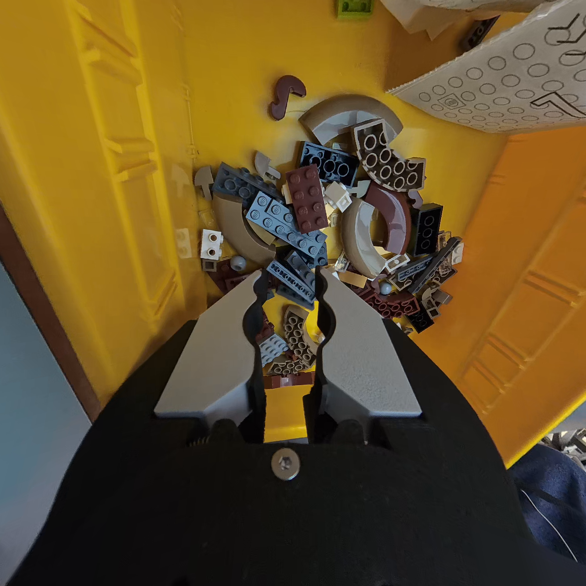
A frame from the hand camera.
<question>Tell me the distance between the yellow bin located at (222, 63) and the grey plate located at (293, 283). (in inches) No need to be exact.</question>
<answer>4</answer>
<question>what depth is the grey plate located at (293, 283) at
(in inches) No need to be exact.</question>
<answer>6</answer>
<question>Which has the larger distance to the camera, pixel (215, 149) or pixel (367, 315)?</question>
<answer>pixel (215, 149)</answer>
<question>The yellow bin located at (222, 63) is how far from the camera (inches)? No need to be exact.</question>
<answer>4</answer>
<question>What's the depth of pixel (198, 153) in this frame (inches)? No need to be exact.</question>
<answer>5</answer>
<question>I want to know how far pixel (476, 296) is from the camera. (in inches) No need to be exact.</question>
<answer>7</answer>
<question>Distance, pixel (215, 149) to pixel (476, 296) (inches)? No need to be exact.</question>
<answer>8</answer>
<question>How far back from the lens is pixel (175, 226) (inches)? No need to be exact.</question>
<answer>4</answer>
